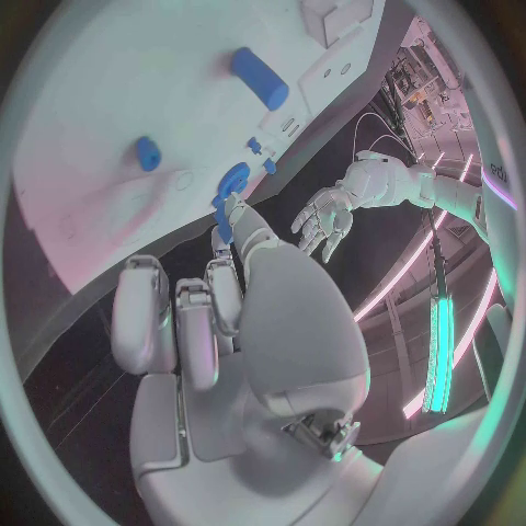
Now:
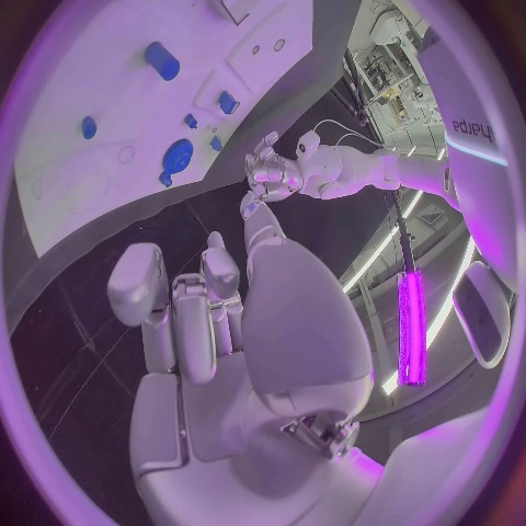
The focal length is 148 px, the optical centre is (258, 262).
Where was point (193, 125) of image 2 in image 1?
[257, 150]
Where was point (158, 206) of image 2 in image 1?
[204, 227]
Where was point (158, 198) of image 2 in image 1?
[205, 221]
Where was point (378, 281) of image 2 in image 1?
[405, 296]
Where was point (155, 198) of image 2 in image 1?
[202, 221]
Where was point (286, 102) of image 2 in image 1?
[333, 121]
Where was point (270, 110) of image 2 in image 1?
[318, 129]
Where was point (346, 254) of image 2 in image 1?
[377, 271]
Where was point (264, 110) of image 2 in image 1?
[314, 130]
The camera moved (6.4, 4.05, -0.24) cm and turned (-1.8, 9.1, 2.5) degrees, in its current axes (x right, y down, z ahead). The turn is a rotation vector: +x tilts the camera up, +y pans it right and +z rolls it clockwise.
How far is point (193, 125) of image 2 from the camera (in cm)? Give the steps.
Same point in image 1: (257, 150)
Lens distortion: too large to triangulate
Depth by eye ≈ 17.0 cm
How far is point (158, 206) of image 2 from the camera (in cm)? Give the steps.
Same point in image 1: (204, 227)
Lens distortion: too large to triangulate
Depth by eye ≈ 29.3 cm
